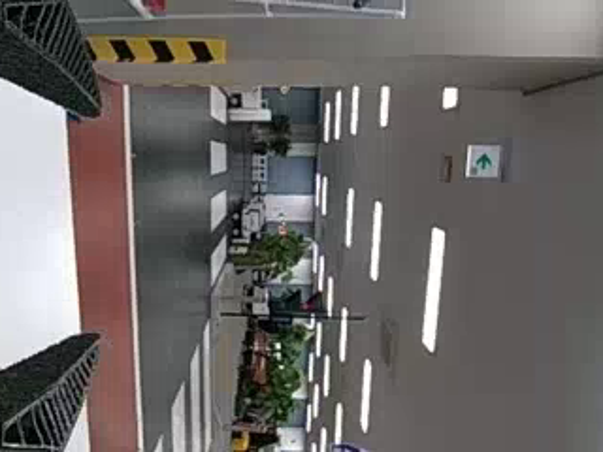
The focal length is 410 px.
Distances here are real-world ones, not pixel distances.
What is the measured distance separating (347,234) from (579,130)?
657.3 cm

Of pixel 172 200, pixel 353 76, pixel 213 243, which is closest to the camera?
pixel 353 76

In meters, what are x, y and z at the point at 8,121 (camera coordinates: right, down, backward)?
(-0.275, -0.099, -0.358)

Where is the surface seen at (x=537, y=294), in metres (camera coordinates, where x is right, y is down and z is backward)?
(1.470, 0.430, -2.675)

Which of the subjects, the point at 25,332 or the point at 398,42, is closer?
the point at 25,332

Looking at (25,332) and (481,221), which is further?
(481,221)

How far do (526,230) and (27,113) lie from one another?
2993mm

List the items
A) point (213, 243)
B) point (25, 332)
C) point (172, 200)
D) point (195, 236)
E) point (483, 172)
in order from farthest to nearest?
point (213, 243)
point (195, 236)
point (172, 200)
point (483, 172)
point (25, 332)

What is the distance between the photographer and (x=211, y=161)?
658.1 cm

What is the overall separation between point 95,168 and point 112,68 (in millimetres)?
612

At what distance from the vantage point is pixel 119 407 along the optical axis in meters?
2.960

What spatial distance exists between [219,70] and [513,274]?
236.6 centimetres

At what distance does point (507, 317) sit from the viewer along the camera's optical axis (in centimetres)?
300.8

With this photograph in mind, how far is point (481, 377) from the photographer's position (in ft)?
10.960

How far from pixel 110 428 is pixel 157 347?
1038mm

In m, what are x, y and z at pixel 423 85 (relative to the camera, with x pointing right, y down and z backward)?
(0.763, -0.892, -2.653)

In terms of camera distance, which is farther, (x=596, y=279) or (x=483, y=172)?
(x=483, y=172)

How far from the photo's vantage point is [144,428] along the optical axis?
343.1 cm

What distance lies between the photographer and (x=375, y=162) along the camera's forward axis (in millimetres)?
6883

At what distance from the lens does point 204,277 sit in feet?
19.961

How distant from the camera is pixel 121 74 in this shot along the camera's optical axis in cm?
226.2

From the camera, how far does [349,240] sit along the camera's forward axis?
868.9 centimetres

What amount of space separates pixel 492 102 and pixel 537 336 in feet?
5.662
